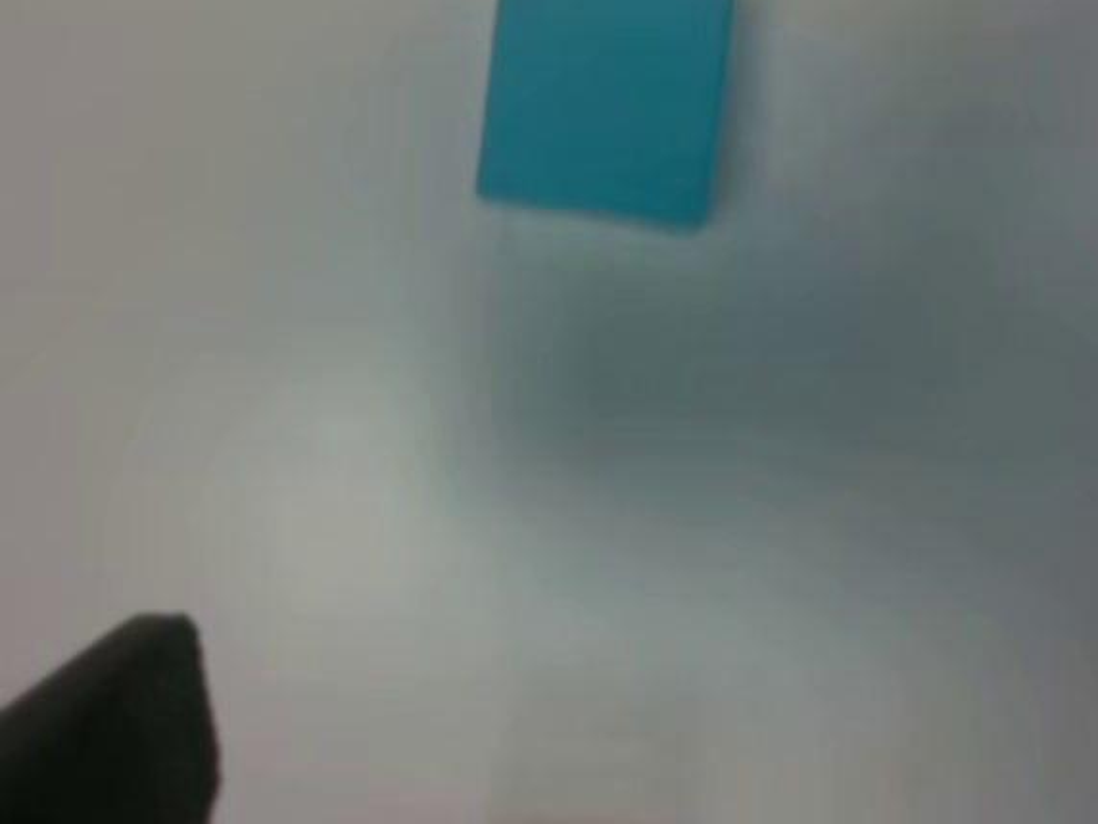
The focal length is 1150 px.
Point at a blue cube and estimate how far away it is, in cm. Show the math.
Pixel: (607, 60)
Edge pixels: (490, 76), (721, 104)
Size in the image = √((721 − 490)² + (104 − 76)²) = 233 px
Physical size ≈ 3.8 cm
Depth = focal length × physical size ÷ size in the image = 1150 × 3.8 ÷ 233 = 18.8 cm
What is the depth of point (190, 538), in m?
0.24
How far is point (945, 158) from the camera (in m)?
0.23
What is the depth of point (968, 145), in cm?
22.9
